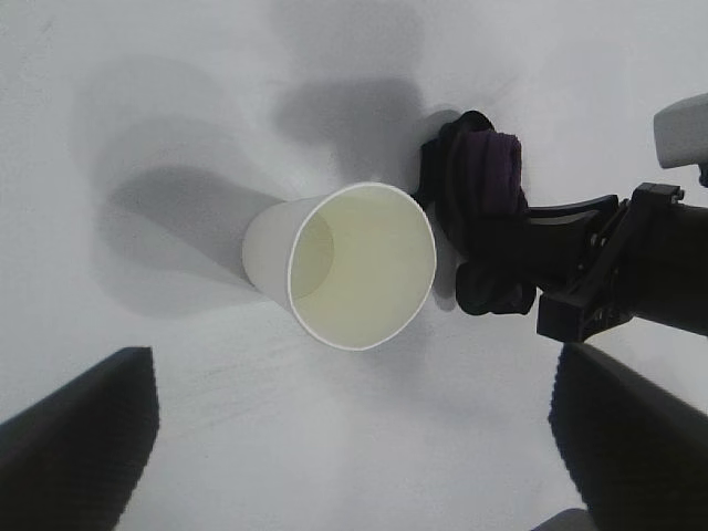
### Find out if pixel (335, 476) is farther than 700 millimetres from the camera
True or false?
False

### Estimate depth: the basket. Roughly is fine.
I can't see the basket here.

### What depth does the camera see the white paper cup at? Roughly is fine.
About 290 millimetres from the camera.

